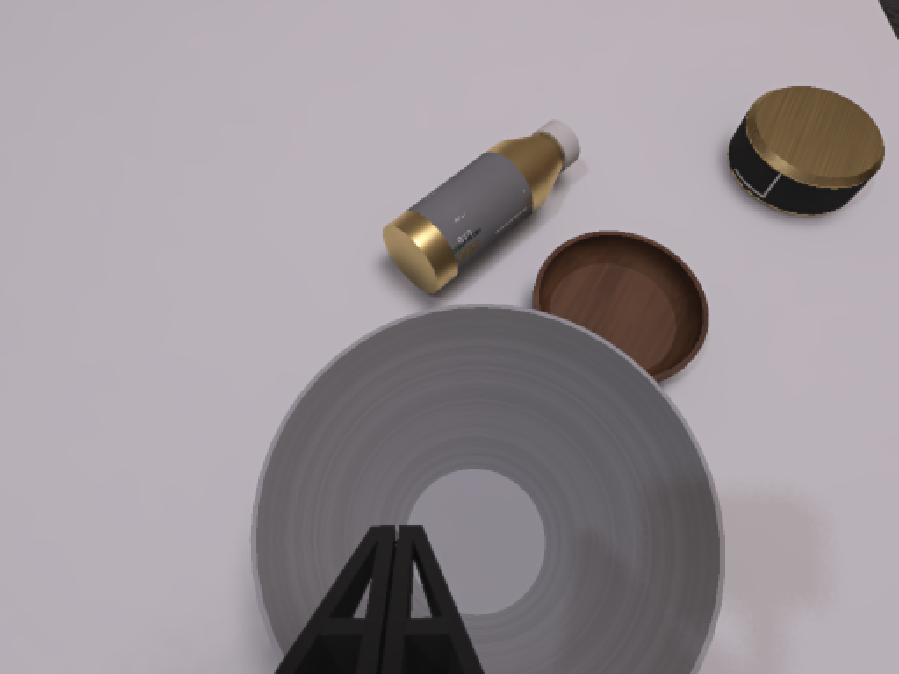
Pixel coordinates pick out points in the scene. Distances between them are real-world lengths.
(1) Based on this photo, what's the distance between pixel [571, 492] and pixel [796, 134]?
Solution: Approximately 0.269 metres
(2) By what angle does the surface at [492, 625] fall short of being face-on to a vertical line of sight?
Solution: Approximately 56 deg
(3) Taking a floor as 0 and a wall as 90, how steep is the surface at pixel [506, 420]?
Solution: Approximately 57 deg
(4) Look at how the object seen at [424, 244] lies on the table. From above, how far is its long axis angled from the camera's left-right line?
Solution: Approximately 44 deg
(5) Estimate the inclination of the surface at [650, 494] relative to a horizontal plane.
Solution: Approximately 59 deg
